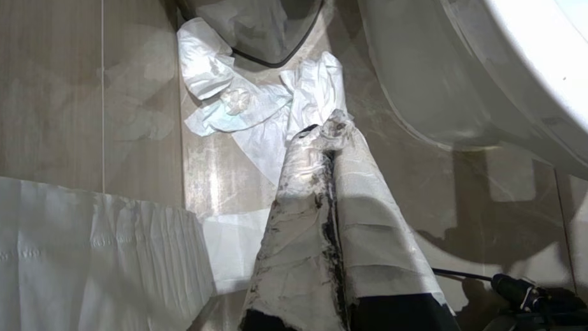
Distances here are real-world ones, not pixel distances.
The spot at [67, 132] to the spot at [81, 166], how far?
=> 3.6 centimetres.
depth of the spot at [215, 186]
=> 70.5 centimetres.
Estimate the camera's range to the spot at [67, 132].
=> 36.0 centimetres.
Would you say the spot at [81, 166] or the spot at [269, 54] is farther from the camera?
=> The spot at [269, 54].
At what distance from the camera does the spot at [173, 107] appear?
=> 67.4 centimetres.
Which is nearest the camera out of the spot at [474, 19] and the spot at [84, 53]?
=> The spot at [474, 19].
